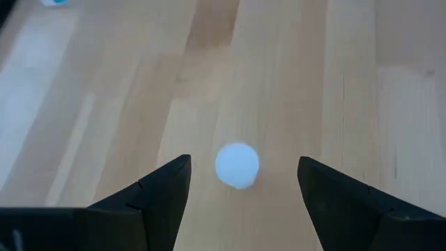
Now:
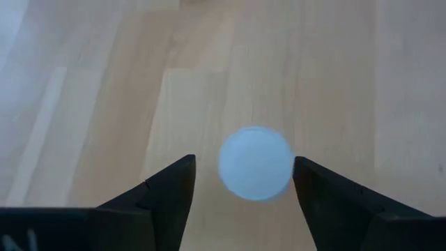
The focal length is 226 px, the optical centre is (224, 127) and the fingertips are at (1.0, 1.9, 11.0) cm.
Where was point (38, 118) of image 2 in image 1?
[73, 132]
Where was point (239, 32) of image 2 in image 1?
[228, 72]
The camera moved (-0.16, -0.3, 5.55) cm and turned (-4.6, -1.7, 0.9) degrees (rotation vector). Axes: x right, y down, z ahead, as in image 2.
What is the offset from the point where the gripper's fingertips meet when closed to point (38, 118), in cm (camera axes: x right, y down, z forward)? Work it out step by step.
Same point in image 1: (73, 132)
Lens distortion: small
Without the rotation = (73, 132) rotated by (4.6, 1.7, -0.9) degrees = (82, 116)
Disparity in x = 82 - 38 = 44 px
Pixels from centre = 82 - 224 = -142 px
Depth = (focal length * move right - pixels from centre * move ahead) / disparity = (226 * (-0.16) - (-142) * 5.55) / 44 = (-36.16 - (-788.1)) / 44 = 751.94 / 44 = 17.1 cm
Right of the camera ≈ -14.3 cm
Down from the camera ≈ -0.7 cm
From the fingertips = (right, down, depth) - fingertips = (-14.3, -0.7, 17.1) - (1.0, 1.9, 11.0) = (-15.3, -2.6, 6.1) cm
Between the fingers? no
